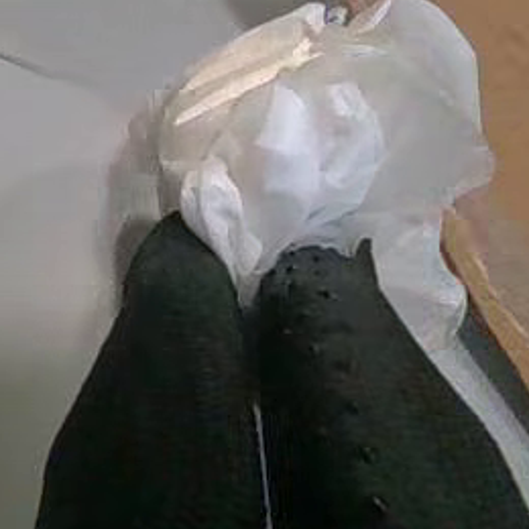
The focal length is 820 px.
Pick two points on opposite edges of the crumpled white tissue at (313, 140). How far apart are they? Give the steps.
Real size ≈ 4.5 cm
Endpoints: (151, 104), (486, 180)
Size in the image = sqrt((486 - 151)^2 + (180 - 104)^2) = 344 px
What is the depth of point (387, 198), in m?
0.097
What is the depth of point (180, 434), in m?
0.060
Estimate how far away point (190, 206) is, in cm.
8.6
